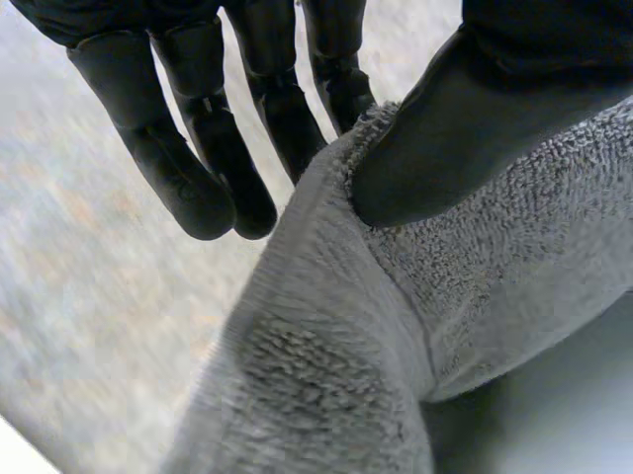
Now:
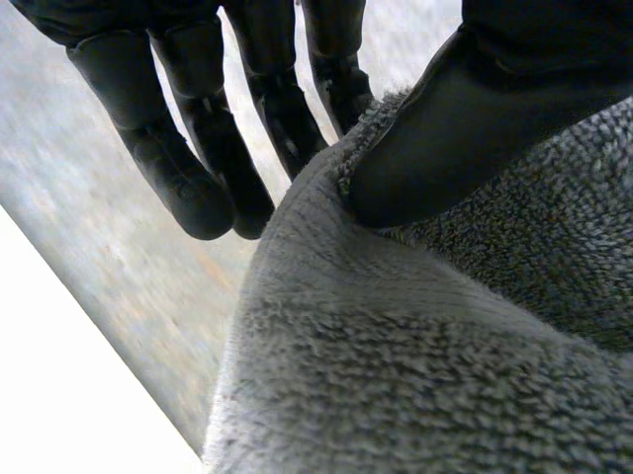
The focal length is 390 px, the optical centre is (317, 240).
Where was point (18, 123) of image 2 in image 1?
out of view
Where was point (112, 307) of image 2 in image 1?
out of view
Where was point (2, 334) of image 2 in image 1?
out of view
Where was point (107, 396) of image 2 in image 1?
out of view
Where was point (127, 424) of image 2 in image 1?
out of view
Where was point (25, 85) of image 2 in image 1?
out of view
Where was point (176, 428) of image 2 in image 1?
out of view
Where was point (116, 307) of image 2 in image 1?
out of view
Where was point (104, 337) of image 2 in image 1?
out of view
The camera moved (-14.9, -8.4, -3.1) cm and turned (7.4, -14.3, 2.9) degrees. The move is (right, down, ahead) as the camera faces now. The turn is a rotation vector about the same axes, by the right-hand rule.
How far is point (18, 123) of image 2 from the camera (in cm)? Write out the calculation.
Same point in image 1: out of view, so can't triangulate
Depth ≈ 72.9 cm
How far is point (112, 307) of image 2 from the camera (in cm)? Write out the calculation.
Same point in image 1: out of view, so can't triangulate
Depth ≈ 73.3 cm
